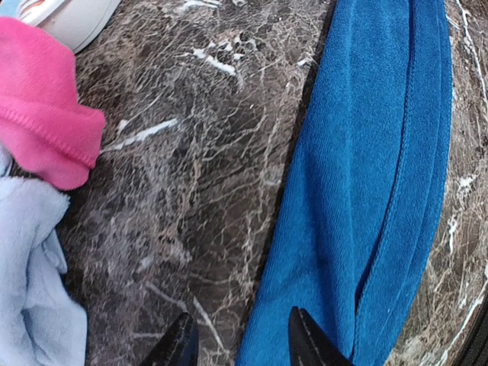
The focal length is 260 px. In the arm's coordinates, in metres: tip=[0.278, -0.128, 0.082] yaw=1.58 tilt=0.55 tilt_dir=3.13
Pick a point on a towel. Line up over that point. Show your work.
Towel: at (51, 133)
Spot straight below the gripper: (242, 280)
Gap right in the image: about -0.106 m
Gap up in the image: about 0.087 m
Image right, in the arm's axes = (cos(yaw), sin(yaw)) = (cos(1.58), sin(1.58)) = (-0.009, 1.000)
Image up, in the arm's axes = (-sin(yaw), cos(yaw)) = (-1.000, -0.009)
Move = gap right * image right + gap up * image up = -0.106 * (-0.009, 1.000) + 0.087 * (-1.000, -0.009) = (-0.086, -0.107) m
Target = tip + move = (0.278, -0.128) + (-0.086, -0.107) = (0.192, -0.235) m
Length of the move = sqrt((-0.086)^2 + (-0.107)^2) = 0.137 m
Already lined up (within 0.02 m)? 0.137 >= 0.02, so no
